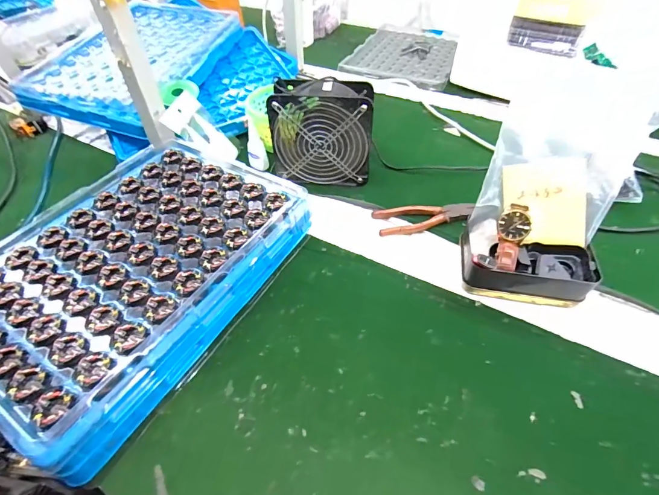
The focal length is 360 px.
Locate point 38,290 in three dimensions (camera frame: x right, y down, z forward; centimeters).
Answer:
(-31.1, 4.6, 38.5)

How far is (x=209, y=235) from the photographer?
43.1cm

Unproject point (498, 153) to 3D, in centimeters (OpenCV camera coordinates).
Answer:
(20.3, -11.3, 43.1)

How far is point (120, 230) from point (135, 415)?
0.219 metres

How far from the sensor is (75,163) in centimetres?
65.6

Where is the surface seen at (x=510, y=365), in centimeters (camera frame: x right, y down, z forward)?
(19.5, 12.7, 38.7)

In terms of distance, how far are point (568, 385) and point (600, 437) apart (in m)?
0.050

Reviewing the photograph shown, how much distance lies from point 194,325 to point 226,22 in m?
0.673

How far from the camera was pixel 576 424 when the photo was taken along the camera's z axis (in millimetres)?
349

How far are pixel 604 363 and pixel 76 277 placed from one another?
0.579 meters

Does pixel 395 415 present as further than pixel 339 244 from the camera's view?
No

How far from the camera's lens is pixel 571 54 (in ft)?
2.239

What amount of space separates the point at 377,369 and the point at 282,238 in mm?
190

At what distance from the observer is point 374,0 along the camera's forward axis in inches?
67.89

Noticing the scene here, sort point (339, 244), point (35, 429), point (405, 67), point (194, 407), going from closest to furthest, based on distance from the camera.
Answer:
1. point (35, 429)
2. point (194, 407)
3. point (339, 244)
4. point (405, 67)

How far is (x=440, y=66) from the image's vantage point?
0.867m

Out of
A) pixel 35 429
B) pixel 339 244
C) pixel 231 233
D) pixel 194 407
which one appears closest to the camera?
pixel 35 429

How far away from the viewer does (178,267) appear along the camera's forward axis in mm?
401

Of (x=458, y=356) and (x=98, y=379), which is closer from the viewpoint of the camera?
(x=98, y=379)

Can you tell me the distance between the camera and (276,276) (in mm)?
467

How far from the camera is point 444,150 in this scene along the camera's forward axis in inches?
25.32

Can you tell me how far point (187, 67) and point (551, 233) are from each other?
662 millimetres

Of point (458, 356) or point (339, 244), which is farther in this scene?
point (339, 244)
